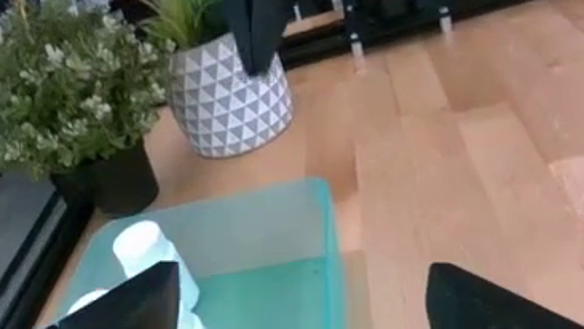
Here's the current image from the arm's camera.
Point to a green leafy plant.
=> (59,72)
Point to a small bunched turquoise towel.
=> This image doesn't seem to have a small bunched turquoise towel in it.
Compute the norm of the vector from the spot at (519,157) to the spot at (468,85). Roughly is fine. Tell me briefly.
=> Around 5 inches, point to point.
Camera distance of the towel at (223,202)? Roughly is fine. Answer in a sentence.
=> This photo doesn't show any towel.
